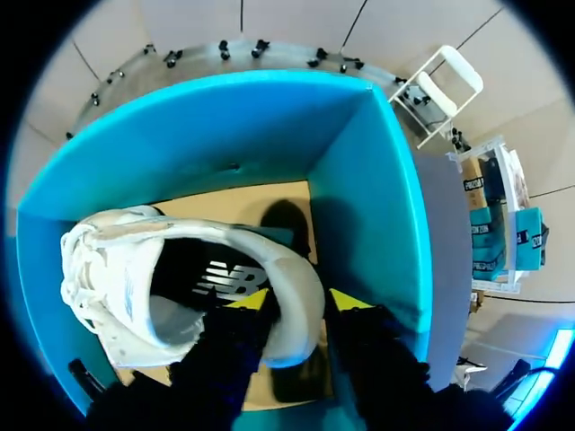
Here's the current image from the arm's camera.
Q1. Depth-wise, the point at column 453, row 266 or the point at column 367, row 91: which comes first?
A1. The point at column 367, row 91

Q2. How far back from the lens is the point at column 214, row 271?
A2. Approx. 0.129 metres

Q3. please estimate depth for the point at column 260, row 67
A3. Approx. 1.073 metres

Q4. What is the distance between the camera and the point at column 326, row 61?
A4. Approx. 1.187 metres

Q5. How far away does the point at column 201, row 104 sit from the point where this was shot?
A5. Approx. 0.061 metres

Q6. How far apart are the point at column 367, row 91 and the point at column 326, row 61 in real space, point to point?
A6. Approx. 1.739 metres

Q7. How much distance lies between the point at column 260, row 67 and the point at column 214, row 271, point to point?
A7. Approx. 1.552 metres

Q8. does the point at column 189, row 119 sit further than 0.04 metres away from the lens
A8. Yes

